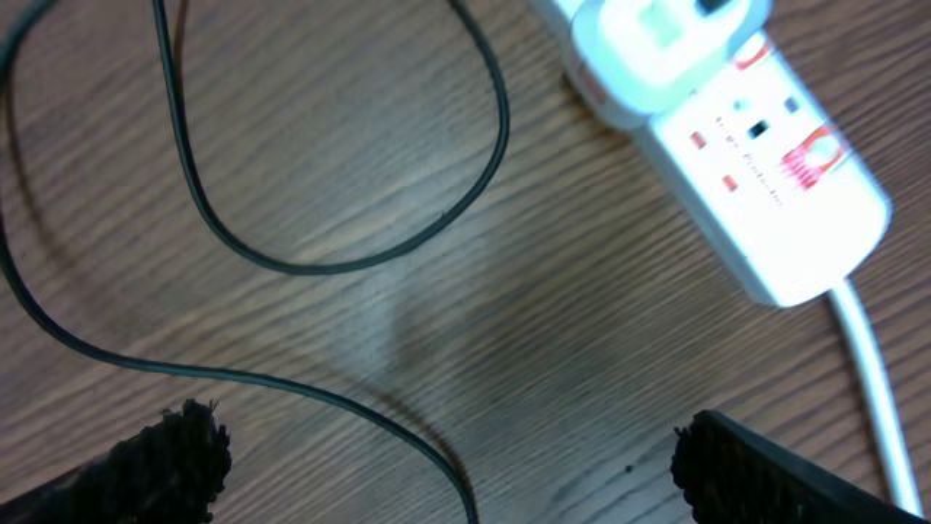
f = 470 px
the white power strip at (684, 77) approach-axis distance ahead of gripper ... 10.7 centimetres
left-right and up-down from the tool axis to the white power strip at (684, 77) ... Right 7.9 centimetres, up 6.1 centimetres
